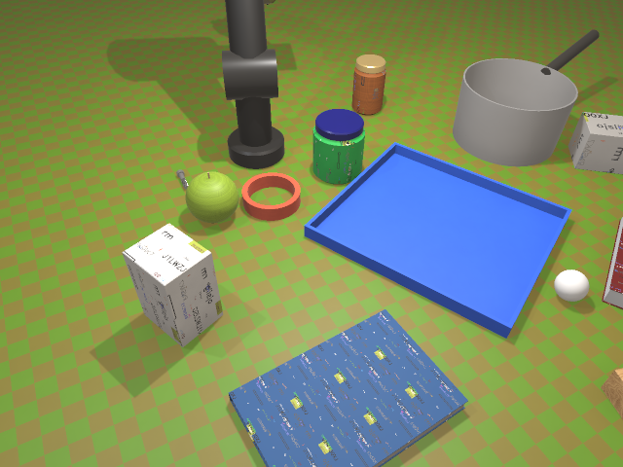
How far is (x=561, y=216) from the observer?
0.79 meters

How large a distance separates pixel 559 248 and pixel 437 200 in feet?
0.65

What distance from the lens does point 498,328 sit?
62.9 centimetres

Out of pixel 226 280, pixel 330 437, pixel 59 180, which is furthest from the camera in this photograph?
pixel 59 180

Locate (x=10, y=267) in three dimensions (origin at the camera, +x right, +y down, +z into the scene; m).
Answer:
(-0.422, 0.047, 0.718)

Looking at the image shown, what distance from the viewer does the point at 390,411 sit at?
54.3 centimetres

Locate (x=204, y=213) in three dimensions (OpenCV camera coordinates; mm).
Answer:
(-157, -29, 744)

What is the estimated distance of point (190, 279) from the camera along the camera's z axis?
570 mm

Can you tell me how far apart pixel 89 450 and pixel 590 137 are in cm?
87.5

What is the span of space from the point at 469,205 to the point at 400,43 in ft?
2.13

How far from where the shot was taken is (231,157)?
89.6 cm

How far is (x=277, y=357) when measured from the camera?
61.2cm

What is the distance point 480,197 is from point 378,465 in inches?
19.07

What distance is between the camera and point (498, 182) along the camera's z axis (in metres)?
0.83

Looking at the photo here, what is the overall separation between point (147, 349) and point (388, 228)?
0.39 metres

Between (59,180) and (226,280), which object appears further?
(59,180)

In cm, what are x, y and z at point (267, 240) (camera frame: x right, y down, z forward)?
(-6.7, 1.1, 75.8)

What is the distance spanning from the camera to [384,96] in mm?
1082

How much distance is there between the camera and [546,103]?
96.6 cm

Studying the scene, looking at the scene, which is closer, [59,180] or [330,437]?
[330,437]

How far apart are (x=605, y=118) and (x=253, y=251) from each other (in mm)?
671

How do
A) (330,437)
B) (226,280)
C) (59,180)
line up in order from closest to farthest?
(330,437)
(226,280)
(59,180)
